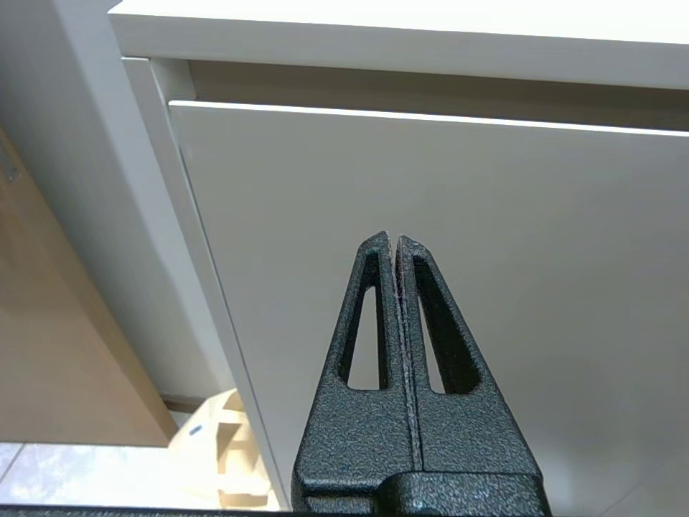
[request] Of the spot at <352, 110> and the spot at <438, 43>, which one is farther from the camera? Answer in a sentence.
[reply] The spot at <352, 110> lies farther out.
[request] How far is the spot at <433, 46> away from the spot at <415, 89>? Answer in a sentence.
[reply] I get 0.9 in.
[request] Looking at this photo, what's the depth of the spot at <275, 100>? Tell me briefly.
[reply] Depth: 8.8 in.
[request] How far is the spot at <352, 110> from the spot at <275, 100>? Tell me briefly.
[reply] Looks like 1.5 in.
